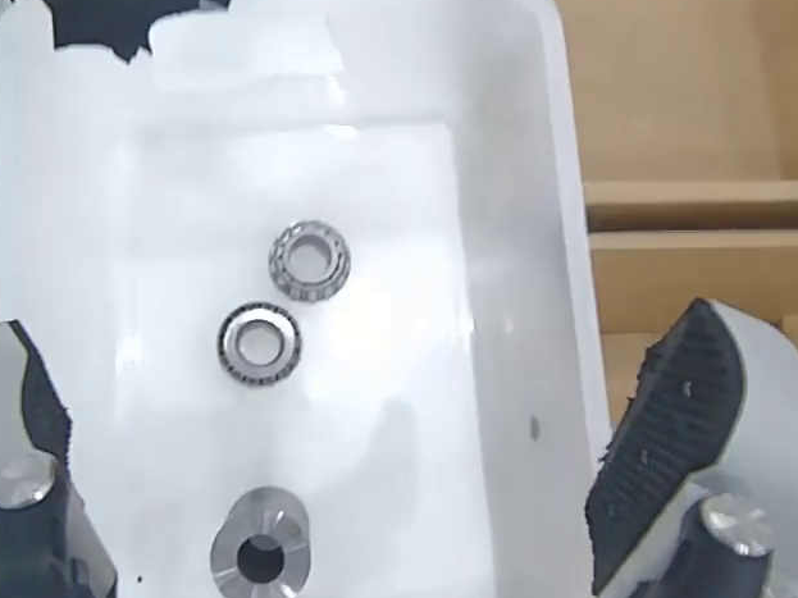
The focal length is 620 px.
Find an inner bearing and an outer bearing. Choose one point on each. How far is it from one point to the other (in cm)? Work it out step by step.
Inner bearing: at (260, 341), depth ≈ 28.9 cm
Outer bearing: at (311, 260), depth ≈ 29.2 cm
Difference in the image plane ≈ 4.5 cm
Depth difference = 29.2 - 28.9 = 0.3 cm
Distance = √(difference in the image plane² + depth difference²) = √(4.5² + 0.3²) = 4.5 cm
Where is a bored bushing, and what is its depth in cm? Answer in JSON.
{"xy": [260, 557], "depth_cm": 23.0}
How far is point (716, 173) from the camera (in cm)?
31.0
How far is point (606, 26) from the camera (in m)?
0.318
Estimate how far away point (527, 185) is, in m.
0.236
